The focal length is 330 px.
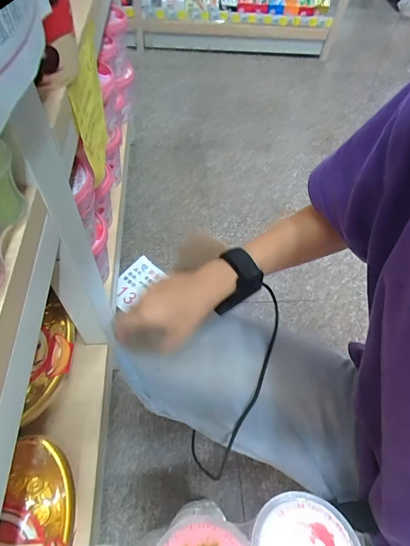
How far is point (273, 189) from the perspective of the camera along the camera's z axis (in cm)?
111.4

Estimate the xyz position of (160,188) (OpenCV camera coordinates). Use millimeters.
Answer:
(-149, -281, 1091)

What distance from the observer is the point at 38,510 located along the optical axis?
374 mm

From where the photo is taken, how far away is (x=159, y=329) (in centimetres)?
38.9

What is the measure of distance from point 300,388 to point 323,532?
0.21 metres

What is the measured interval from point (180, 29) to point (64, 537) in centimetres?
220.3

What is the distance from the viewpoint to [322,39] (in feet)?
5.49

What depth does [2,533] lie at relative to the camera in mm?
348

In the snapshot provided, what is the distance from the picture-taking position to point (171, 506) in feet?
1.98

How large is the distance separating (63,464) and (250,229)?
77.4cm

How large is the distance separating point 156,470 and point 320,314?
51.9cm

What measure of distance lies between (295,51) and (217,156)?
1023mm

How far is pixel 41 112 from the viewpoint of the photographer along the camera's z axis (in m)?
0.29

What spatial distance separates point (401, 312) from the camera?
0.23 meters

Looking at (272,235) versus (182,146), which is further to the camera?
(182,146)

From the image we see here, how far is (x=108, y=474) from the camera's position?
2.058 ft

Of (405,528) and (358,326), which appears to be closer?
(405,528)

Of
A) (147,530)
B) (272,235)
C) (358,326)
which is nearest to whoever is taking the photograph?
(272,235)

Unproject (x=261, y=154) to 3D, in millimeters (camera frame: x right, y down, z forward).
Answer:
(209, -437, 1210)

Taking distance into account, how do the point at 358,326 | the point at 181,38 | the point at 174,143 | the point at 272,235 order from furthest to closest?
1. the point at 181,38
2. the point at 174,143
3. the point at 358,326
4. the point at 272,235

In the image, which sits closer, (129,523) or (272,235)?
(272,235)

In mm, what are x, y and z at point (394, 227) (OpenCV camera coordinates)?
(146, -35, 253)

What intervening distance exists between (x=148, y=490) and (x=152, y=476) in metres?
0.02
